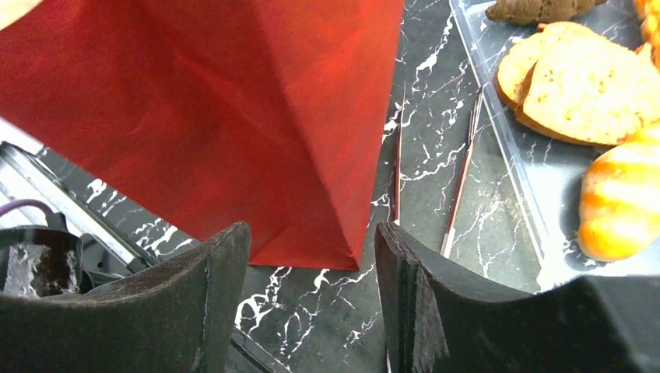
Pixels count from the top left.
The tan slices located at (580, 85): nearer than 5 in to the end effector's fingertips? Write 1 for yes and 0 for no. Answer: 0
